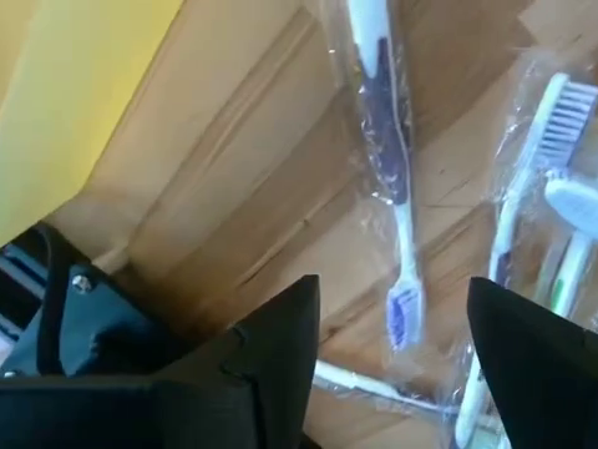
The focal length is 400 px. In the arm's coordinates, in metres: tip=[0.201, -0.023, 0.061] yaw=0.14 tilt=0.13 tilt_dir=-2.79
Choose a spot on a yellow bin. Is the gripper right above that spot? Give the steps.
Yellow bin: pixel (56, 54)
Spot straight below the gripper: (397, 219)
Error right in the picture ≈ -0.094 m
Error up in the picture ≈ 0.062 m
Picture right, in the arm's axes = (cos(yaw), sin(yaw)) = (cos(0.14), sin(0.14)) = (0.990, 0.140)
Picture up, in the arm's axes = (-sin(yaw), cos(yaw)) = (-0.140, 0.990)
Move = error right × picture right + error up × picture up = -0.094 × (0.990, 0.140) + 0.062 × (-0.140, 0.990) = (-0.102, 0.048) m
Goal = tip + move = (0.201, -0.023) + (-0.102, 0.048) = (0.099, 0.025) m
Length of the move = √((-0.102)² + 0.048²) = 0.113 m
Lined up (within 0.02 m)? 0.113 ≥ 0.02, so no
